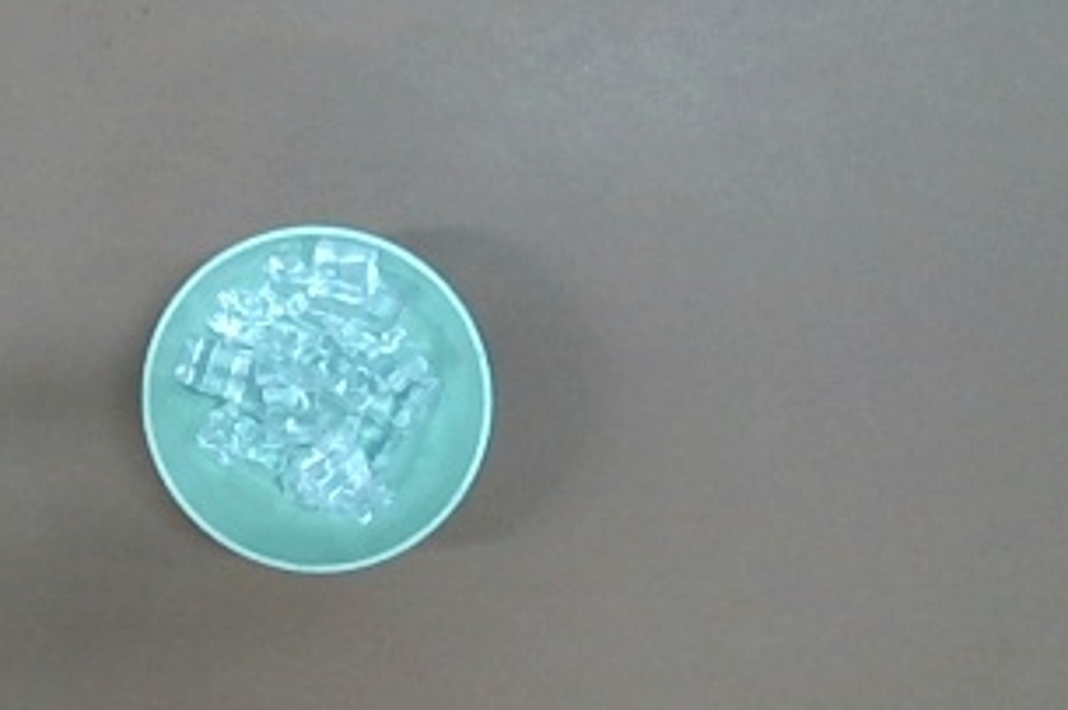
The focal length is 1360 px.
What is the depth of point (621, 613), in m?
0.578
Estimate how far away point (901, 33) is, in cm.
53.5
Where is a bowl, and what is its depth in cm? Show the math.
Pixel: (197, 498)
Edges: (141, 400), (491, 400)
Size in pixels = 491 - 141 = 350 px
Physical size: about 13.6 cm
Depth = focal length * physical size / size in pixels = 1360 * 13.6 / 350 = 52.8 cm
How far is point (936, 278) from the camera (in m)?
0.548
